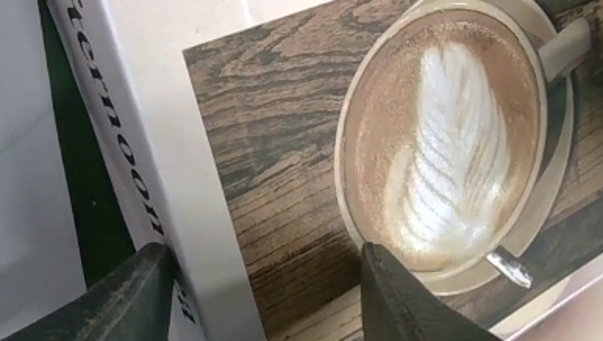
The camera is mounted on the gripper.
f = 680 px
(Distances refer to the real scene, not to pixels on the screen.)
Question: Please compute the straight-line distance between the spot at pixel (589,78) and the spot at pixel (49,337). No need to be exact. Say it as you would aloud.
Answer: fifteen centimetres

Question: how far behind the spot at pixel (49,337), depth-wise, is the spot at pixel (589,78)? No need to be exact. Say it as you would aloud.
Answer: nine centimetres

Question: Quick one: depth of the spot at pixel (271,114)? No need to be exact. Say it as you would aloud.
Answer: thirteen centimetres

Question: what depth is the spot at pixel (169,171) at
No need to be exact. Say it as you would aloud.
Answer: twelve centimetres

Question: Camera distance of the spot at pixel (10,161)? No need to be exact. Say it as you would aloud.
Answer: fourteen centimetres

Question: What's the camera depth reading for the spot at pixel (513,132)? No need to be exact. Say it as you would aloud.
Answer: seventeen centimetres

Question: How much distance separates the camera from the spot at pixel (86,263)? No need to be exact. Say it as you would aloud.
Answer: sixteen centimetres

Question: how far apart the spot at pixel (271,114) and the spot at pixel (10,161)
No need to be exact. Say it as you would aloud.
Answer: five centimetres

